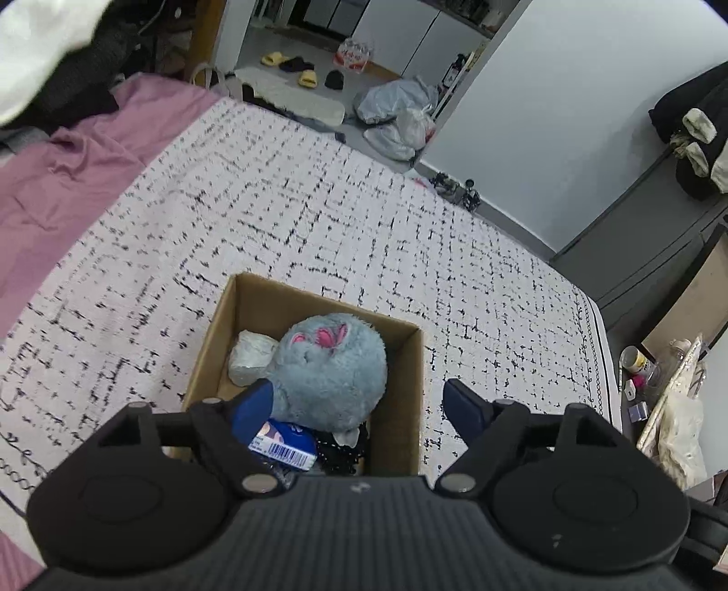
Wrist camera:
What is the distance between the camera and the patterned bed cover at <319, 205> in inches?
about 18.0 inches
How far are the blue barcoded packet at <285, 443> and the cluttered side table at <646, 364> from each other in inches?
about 36.1 inches
How far off is the patterned bed cover at <319, 205> from the open cardboard box at <401, 387> in inches?
about 11.6 inches
